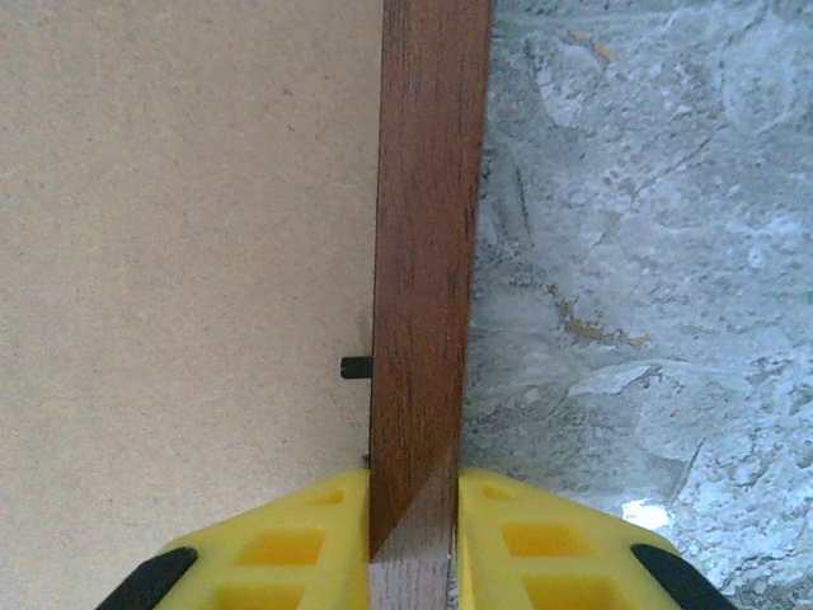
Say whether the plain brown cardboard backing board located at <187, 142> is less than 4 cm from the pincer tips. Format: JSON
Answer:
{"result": false}
